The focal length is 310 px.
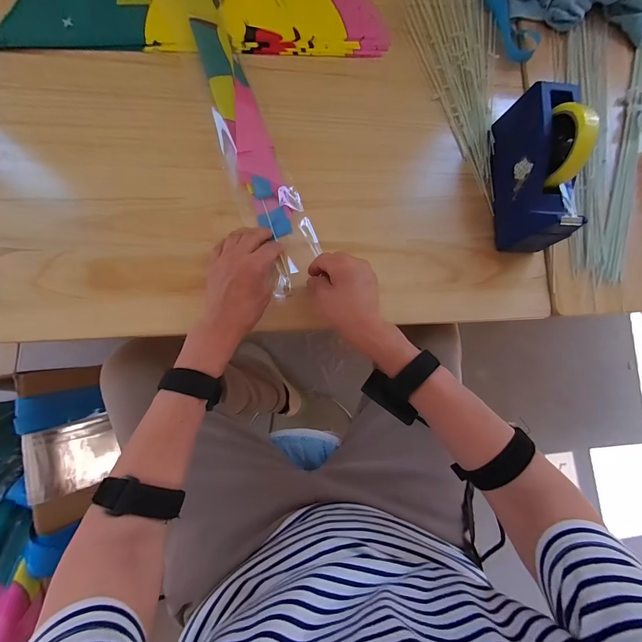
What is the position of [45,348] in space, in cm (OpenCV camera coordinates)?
(-50.3, 4.9, 57.4)

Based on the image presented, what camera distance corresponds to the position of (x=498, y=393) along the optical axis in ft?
3.557

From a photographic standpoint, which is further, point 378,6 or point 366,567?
point 378,6

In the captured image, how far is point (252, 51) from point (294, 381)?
74.0 centimetres

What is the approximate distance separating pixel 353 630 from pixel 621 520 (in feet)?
4.778

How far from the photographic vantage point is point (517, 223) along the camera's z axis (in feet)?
1.468

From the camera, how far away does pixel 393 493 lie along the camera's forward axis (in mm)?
402

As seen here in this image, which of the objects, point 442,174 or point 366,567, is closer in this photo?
point 366,567

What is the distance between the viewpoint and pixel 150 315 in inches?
16.60

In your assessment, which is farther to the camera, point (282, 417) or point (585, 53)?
point (282, 417)

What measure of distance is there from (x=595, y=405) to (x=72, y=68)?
149.4cm

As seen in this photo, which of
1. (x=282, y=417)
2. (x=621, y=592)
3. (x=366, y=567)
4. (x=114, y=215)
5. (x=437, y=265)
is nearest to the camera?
(x=621, y=592)

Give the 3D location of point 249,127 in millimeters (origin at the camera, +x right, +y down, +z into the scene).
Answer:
(-99, -267, 435)

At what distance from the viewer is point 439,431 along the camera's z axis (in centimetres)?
31.9

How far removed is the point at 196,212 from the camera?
444 mm

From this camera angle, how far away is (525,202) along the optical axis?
0.435m

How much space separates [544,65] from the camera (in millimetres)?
518

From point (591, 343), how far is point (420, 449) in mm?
961

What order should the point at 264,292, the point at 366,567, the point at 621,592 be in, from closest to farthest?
the point at 621,592
the point at 366,567
the point at 264,292

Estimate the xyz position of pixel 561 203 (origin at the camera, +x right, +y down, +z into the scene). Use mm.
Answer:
(306, -149, 399)

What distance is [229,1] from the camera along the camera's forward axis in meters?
0.456

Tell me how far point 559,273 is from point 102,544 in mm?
637

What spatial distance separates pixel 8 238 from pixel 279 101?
0.411 metres
